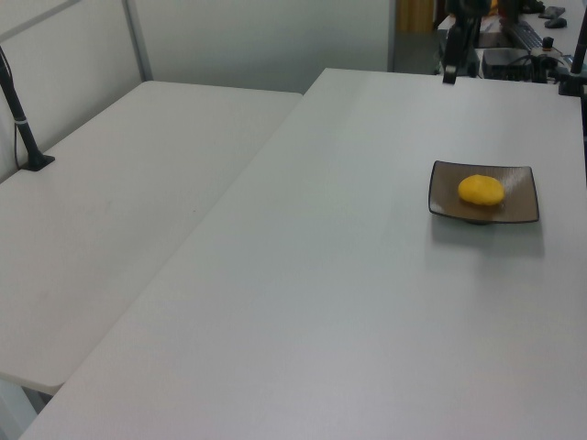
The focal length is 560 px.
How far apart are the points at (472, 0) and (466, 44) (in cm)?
7.3
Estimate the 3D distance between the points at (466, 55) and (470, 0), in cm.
14.5
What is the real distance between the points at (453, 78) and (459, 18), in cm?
10.0
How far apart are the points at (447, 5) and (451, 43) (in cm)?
7.2
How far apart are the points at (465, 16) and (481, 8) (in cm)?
2.8
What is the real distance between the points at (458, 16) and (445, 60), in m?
0.07
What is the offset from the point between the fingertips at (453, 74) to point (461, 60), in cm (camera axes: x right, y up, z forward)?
2.2, 3.2, 2.3
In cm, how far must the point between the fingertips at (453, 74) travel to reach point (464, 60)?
4.7
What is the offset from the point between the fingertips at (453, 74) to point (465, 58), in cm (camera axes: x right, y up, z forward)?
2.7, 3.6, 1.7
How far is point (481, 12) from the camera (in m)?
0.93
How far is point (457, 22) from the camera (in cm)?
94.5
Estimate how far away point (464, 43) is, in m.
0.97
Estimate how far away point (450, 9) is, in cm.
94.5
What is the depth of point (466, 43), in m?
0.96
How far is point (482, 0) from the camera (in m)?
0.92
